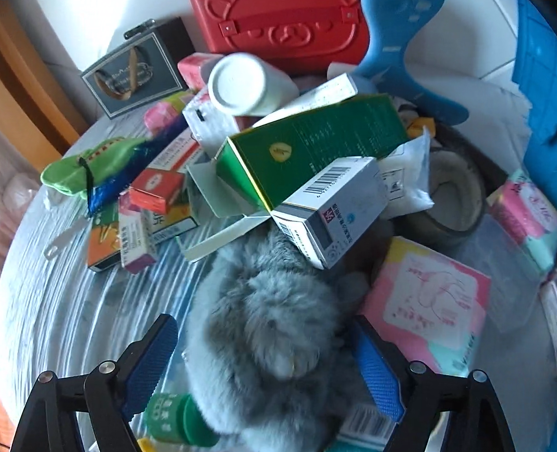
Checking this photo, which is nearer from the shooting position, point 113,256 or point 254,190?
point 254,190

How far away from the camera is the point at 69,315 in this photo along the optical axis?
19.9 centimetres

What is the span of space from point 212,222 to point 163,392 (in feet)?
0.52

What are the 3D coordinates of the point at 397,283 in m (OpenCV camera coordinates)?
(0.066, 0.030, 0.120)

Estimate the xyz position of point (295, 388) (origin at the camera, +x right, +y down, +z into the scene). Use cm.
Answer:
(0.8, 6.8, 8.6)

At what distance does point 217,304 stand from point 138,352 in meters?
0.05

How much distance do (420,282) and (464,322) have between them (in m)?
0.04

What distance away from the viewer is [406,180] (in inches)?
4.83

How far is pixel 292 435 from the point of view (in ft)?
0.25

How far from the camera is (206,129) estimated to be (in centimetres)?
21.6

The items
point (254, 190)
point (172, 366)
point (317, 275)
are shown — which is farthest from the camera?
point (172, 366)

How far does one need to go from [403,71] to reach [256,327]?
0.23m

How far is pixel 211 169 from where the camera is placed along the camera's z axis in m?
0.15

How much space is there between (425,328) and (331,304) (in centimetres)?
5.6

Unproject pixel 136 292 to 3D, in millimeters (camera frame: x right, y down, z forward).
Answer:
(-136, 62, 198)

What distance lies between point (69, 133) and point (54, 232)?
555mm

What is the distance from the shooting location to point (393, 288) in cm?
11.9

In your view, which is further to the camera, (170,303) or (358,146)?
(170,303)

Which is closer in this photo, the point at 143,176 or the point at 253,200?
the point at 253,200

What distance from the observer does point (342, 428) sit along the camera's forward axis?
3.43 inches

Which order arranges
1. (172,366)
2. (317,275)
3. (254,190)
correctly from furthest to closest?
(172,366) > (254,190) > (317,275)

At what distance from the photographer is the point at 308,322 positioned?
9.4cm

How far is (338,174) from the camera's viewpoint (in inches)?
4.90
